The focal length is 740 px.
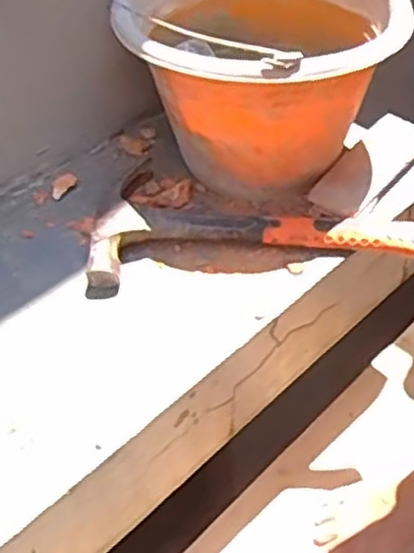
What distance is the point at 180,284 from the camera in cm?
64.9

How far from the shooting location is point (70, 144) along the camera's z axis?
744 millimetres

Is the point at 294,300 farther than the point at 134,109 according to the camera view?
No

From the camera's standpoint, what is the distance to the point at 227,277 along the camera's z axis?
2.133ft

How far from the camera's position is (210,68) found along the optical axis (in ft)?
1.877

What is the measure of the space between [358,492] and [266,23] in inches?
19.35

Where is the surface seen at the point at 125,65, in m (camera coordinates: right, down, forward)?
(-0.082, -0.213, 0.750)

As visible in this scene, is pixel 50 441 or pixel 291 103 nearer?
pixel 50 441

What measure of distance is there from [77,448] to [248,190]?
0.296 m

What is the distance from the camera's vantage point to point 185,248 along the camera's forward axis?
2.188ft

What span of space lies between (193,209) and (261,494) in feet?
1.054

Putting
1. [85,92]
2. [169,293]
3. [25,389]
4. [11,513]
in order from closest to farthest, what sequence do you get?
[11,513], [25,389], [169,293], [85,92]

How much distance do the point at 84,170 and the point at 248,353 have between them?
0.262 m

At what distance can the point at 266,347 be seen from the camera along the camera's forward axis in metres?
0.640

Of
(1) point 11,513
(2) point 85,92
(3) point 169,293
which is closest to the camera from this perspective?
(1) point 11,513

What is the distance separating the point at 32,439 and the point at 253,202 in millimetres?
305

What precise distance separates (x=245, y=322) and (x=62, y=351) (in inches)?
5.94

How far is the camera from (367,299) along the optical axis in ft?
2.470

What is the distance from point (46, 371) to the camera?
23.28 inches

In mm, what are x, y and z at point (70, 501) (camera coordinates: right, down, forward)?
(-96, 158, 525)

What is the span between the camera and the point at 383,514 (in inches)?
29.36

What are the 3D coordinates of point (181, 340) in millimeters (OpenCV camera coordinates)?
(-21, 53, 603)

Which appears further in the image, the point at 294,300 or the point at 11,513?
the point at 294,300
